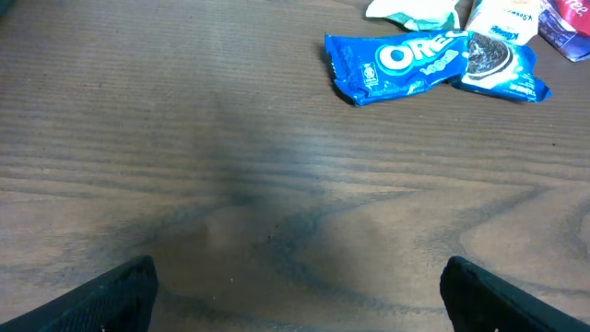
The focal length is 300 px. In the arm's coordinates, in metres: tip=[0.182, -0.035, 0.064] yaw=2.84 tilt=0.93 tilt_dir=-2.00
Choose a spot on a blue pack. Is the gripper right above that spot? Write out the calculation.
Blue pack: pixel (392, 67)
Spot straight below the gripper: (270, 290)
Error right in the picture ≈ 0.078 m
Error up in the picture ≈ 0.150 m
Picture right, in the arm's axes = (cos(yaw), sin(yaw)) = (cos(2.84), sin(2.84)) = (-0.955, 0.297)
Picture up, in the arm's axes = (-sin(yaw), cos(yaw)) = (-0.297, -0.955)
Move = error right × picture right + error up × picture up = 0.078 × (-0.955, 0.297) + 0.150 × (-0.297, -0.955) = (-0.119, -0.120) m
Goal = tip + move = (0.182, -0.035) + (-0.119, -0.120) = (0.063, -0.155) m
Length of the move = √((-0.119)² + (-0.120)²) = 0.169 m
Lined up (within 0.02 m)? 0.169 ≥ 0.02, so no
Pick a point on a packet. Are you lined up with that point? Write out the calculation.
Packet: pixel (425, 15)
Spot straight below the gripper: (270, 290)
Error right in the picture ≈ 0.118 m
Error up in the picture ≈ 0.218 m
Picture right, in the arm's axes = (cos(yaw), sin(yaw)) = (cos(2.84), sin(2.84)) = (-0.955, 0.297)
Picture up, in the arm's axes = (-sin(yaw), cos(yaw)) = (-0.297, -0.955)
Move = error right × picture right + error up × picture up = 0.118 × (-0.955, 0.297) + 0.218 × (-0.297, -0.955) = (-0.177, -0.173) m
Goal = tip + move = (0.182, -0.035) + (-0.177, -0.173) = (0.005, -0.208) m
Length of the move = √((-0.177)² + (-0.173)²) = 0.248 m
Lined up (within 0.02 m)? 0.248 ≥ 0.02, so no
